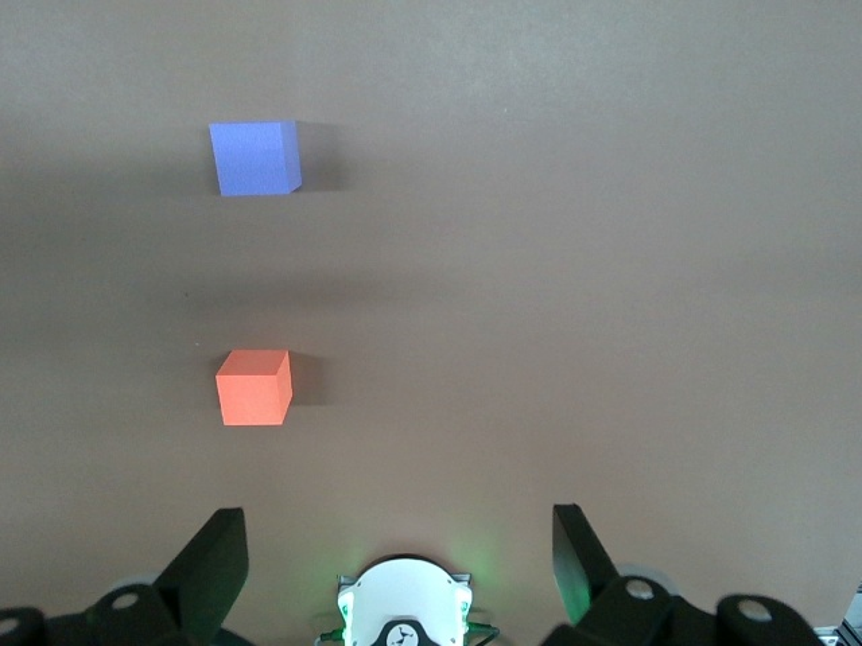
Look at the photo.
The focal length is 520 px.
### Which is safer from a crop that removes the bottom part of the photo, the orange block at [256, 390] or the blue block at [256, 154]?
the blue block

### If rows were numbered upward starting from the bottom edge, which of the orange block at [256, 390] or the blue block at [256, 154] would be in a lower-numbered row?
the orange block

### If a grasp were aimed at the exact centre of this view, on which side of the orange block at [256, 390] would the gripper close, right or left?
right

